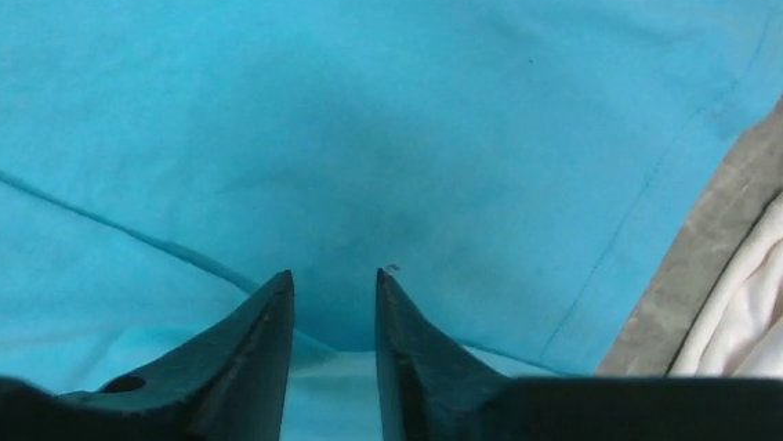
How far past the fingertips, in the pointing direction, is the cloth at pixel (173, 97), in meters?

~0.037 m

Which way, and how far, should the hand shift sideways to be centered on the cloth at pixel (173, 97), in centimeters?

left: 4.3 cm

